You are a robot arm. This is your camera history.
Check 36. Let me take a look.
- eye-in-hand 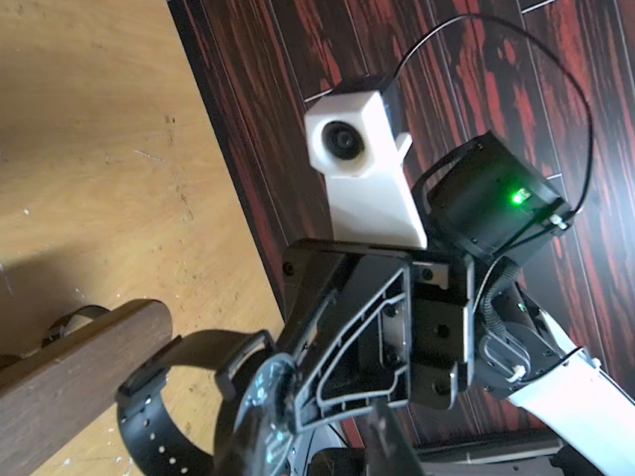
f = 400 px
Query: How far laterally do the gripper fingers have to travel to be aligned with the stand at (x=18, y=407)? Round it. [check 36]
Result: Just about 15cm left.
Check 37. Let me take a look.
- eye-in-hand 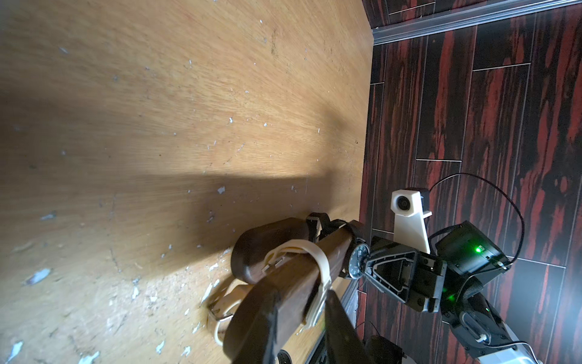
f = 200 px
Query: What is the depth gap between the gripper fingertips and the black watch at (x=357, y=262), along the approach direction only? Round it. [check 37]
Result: Something like 11cm.
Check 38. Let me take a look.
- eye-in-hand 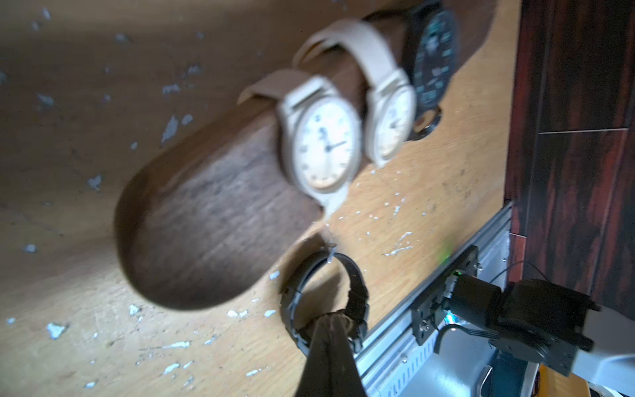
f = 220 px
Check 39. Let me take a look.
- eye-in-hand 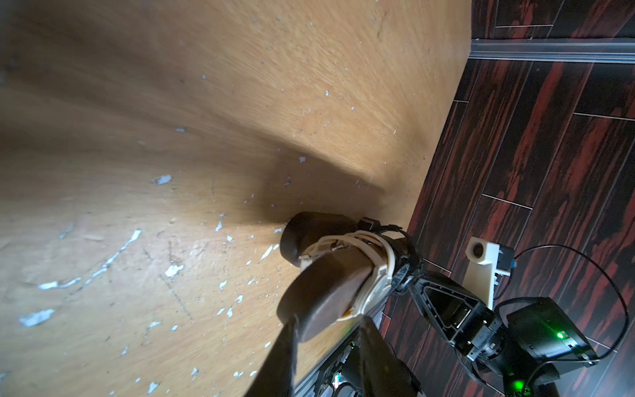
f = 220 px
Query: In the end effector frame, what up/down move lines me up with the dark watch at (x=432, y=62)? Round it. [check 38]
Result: Looks like 10cm up.
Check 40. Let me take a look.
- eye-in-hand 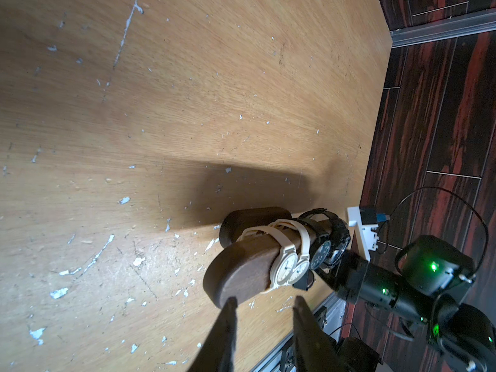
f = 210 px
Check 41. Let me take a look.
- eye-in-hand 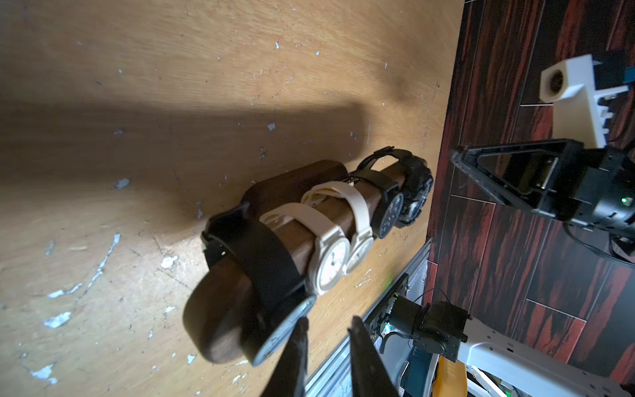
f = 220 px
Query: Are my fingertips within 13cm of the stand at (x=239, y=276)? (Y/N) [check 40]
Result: Y.
